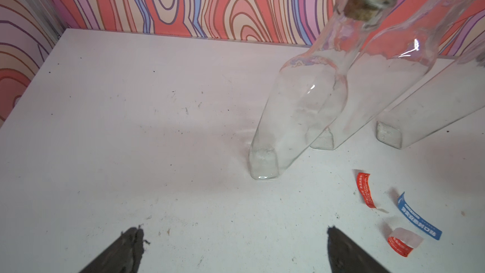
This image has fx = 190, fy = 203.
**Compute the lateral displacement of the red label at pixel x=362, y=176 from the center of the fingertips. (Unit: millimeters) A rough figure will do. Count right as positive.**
232

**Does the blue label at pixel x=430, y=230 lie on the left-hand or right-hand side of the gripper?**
right

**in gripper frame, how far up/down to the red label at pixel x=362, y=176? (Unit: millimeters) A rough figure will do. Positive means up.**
-126

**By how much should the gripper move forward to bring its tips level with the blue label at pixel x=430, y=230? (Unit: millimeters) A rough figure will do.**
136

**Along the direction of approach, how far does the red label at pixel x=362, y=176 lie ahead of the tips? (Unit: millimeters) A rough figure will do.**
199

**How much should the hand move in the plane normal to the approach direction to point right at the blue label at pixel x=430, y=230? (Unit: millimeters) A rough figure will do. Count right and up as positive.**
314, -175

